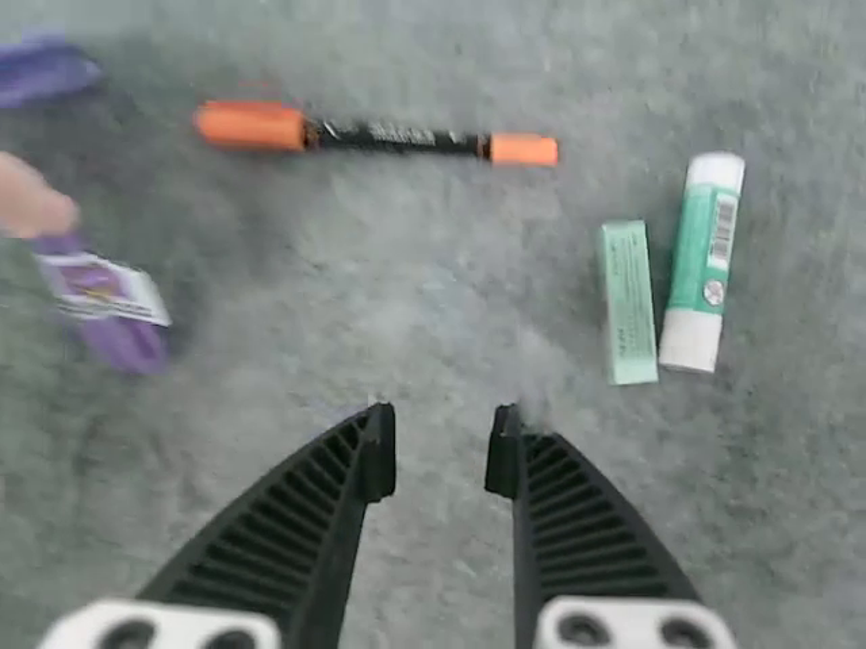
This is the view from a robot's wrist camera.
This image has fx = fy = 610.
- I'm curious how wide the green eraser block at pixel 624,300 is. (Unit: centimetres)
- Roughly 2 cm.
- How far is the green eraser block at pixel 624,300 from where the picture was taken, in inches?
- 9 in, roughly.
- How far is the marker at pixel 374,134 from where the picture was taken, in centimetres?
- I'd estimate 26 cm.
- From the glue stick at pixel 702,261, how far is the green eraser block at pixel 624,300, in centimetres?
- Around 3 cm.
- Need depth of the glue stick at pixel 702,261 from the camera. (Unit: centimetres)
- Looks like 23 cm.
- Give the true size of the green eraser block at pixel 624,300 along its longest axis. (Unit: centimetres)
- My estimate is 6 cm.
